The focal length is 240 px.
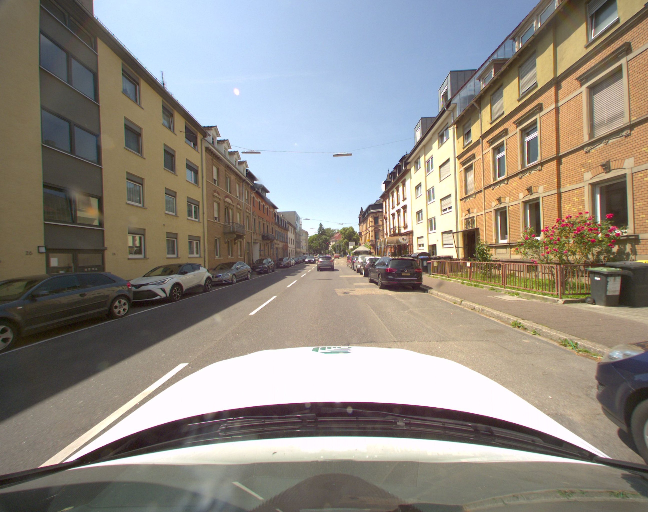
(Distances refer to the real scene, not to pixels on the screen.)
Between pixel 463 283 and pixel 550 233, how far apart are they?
3.81 metres

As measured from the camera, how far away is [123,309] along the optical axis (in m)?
7.16

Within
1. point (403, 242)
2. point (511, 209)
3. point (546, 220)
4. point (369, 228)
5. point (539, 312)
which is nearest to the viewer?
point (539, 312)

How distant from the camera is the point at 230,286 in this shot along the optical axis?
1453 centimetres

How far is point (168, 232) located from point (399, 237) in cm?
2351

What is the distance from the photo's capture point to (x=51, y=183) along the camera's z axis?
8.99 meters

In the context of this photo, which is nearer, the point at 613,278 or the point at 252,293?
the point at 613,278

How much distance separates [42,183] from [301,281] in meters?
11.3

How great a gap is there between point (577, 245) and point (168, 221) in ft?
64.6

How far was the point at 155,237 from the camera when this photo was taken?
46.8ft

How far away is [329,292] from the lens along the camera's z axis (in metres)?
10.3

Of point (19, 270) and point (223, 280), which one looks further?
point (223, 280)

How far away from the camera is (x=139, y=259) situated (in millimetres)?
12943

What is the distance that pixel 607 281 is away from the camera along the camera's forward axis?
5.92m

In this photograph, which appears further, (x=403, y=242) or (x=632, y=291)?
(x=403, y=242)

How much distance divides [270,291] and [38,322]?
21.9 feet

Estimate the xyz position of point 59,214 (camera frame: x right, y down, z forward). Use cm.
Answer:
(-1213, -176, 1093)

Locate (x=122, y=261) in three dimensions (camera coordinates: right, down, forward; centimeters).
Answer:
(-1011, 36, 1187)

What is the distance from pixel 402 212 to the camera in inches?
1238

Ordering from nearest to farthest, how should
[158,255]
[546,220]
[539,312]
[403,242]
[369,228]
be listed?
[539,312] < [546,220] < [158,255] < [403,242] < [369,228]

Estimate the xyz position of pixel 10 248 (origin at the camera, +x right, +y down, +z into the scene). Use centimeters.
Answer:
(-1014, -18, 774)

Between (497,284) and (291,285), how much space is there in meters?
9.07

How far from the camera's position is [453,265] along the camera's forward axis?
40.0 ft
